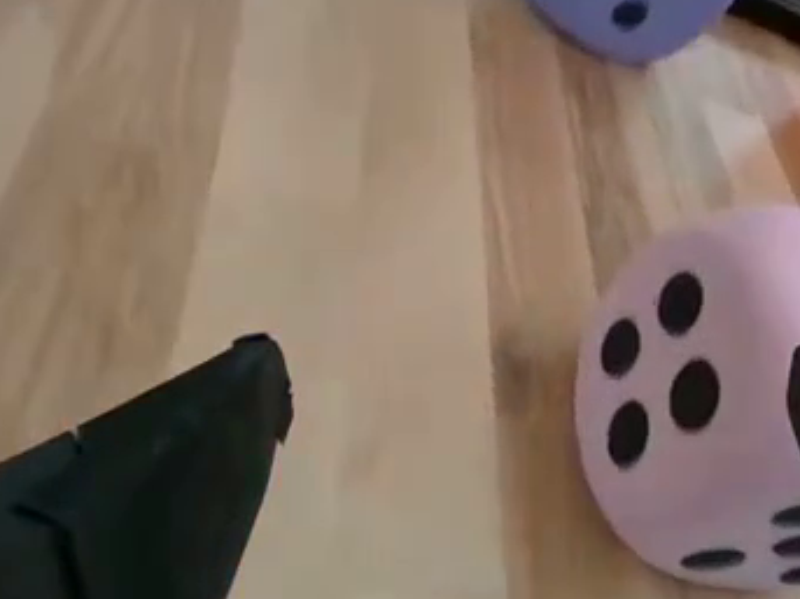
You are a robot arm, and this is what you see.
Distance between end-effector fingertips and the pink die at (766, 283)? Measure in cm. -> 8.9 cm
